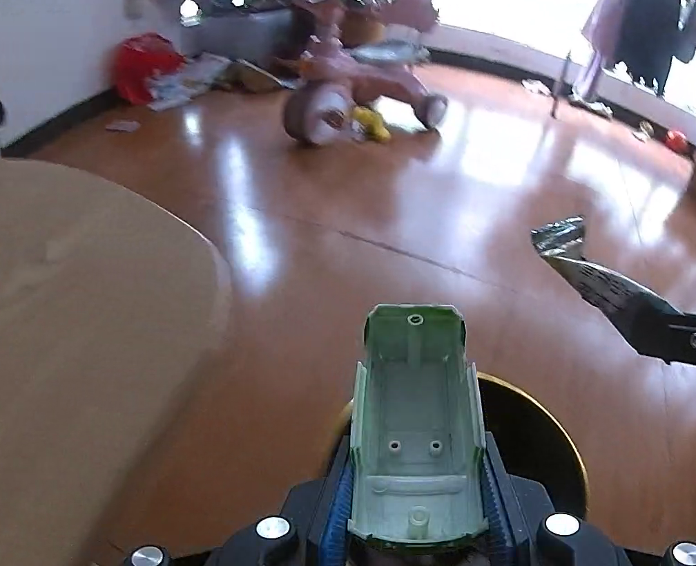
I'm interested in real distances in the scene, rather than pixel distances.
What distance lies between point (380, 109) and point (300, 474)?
5.196 feet

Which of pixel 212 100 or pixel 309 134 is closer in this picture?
pixel 309 134

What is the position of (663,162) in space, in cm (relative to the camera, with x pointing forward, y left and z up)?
(191.4, -179.7, 79.0)

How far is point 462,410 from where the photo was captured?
11.3 centimetres

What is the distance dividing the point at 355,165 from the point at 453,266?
0.534 metres

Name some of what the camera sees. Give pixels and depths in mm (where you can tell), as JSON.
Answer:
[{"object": "pale green plastic toy shell", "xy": [415, 419], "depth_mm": 116}, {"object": "wrapper", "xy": [577, 253]}]

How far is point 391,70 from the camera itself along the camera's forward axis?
1.397 metres

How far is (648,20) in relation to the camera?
1.433 metres

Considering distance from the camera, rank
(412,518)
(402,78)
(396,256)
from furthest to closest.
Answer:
(402,78), (396,256), (412,518)

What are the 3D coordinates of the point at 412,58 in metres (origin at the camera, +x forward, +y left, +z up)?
(1.443, -0.211, 0.863)

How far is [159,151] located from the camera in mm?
1367

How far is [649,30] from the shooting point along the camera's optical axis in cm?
146.3

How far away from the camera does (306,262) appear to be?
92.4 centimetres

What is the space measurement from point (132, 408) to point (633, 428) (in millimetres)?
813

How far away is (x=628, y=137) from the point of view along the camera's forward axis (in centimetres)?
213.2

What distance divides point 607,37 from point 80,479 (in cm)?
242.2

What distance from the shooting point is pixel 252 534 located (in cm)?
6.9

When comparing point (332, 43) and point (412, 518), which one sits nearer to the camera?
point (412, 518)
